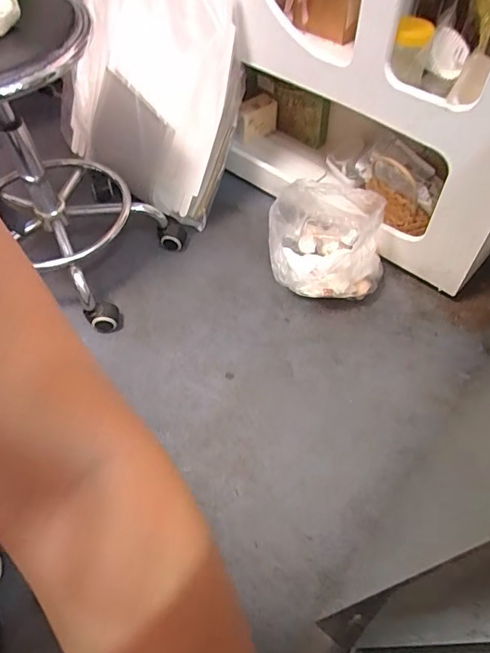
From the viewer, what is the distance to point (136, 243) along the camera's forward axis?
48.21 inches

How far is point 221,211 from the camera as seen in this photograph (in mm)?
1205

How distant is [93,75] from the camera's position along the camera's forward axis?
3.785 ft

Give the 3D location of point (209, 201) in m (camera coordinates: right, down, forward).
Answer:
(-0.088, -0.308, 1.163)

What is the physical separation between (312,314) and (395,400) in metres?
0.247

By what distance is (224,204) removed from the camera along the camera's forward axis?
3.979ft

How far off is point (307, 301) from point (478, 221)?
36.4 centimetres

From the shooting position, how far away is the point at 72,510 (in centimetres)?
16.3

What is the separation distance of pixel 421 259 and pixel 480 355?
0.237m

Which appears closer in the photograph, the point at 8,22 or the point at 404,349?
the point at 8,22

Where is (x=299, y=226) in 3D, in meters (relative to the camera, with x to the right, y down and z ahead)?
(0.126, -0.230, 1.087)

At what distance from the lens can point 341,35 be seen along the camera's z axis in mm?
907

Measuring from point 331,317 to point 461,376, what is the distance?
28.7 cm

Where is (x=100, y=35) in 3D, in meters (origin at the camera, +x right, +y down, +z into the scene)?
(-0.334, -0.673, 1.091)

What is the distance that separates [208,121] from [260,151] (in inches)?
9.31

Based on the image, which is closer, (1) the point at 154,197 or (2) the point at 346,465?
(2) the point at 346,465

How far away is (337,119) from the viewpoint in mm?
1097

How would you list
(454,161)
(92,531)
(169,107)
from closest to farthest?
(92,531)
(454,161)
(169,107)

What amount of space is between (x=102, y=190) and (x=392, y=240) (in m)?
0.732

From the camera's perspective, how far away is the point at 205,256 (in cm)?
113.9

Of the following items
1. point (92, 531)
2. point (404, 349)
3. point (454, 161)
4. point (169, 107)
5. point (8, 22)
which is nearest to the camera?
point (92, 531)

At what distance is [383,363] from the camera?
0.967m

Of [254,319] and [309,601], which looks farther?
[254,319]
